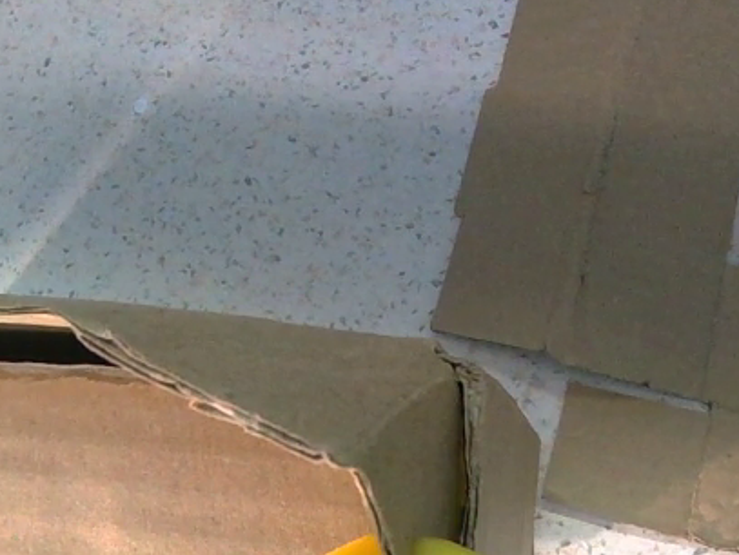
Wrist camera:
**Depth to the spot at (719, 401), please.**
About 240 mm

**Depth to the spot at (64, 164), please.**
About 346 mm

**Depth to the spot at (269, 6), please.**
About 336 mm

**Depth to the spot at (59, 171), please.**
About 346 mm

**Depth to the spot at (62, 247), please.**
About 335 mm

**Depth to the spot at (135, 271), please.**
About 320 mm

